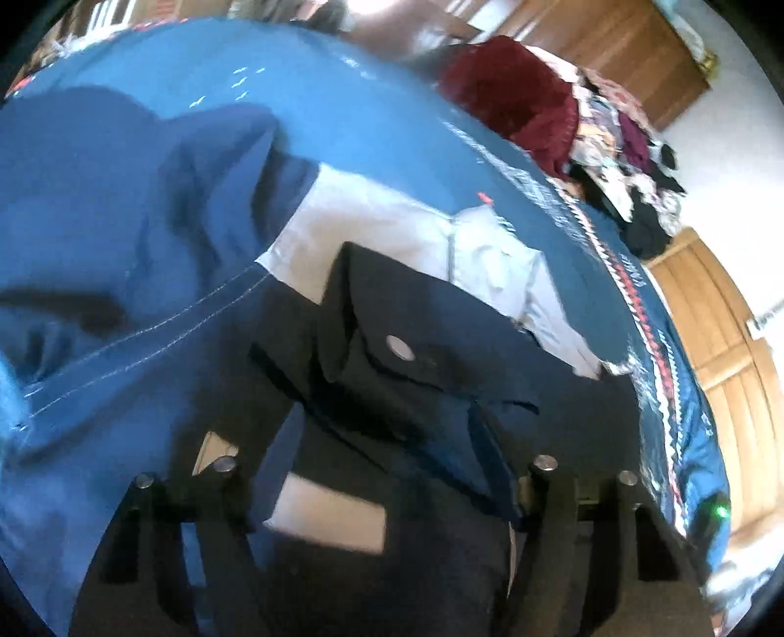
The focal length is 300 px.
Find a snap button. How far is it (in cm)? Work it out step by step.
Location: (399, 347)
Opposite edges: (387, 336), (412, 360)
Apparent size = sqrt((412 - 387)^2 + (360 - 336)^2) = 35 px
Physical size ≈ 1.9 cm
Depth = focal length * physical size / apparent size = 300 * 1.9 / 35 = 16.3 cm
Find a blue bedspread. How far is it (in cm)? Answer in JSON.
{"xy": [372, 123], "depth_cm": 30.6}
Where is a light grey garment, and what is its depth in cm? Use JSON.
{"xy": [392, 230], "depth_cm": 22.0}
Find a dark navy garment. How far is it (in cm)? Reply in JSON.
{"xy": [430, 343], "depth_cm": 17.9}
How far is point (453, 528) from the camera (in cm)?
12.9
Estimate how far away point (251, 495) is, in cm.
5.8
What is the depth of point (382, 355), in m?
0.15
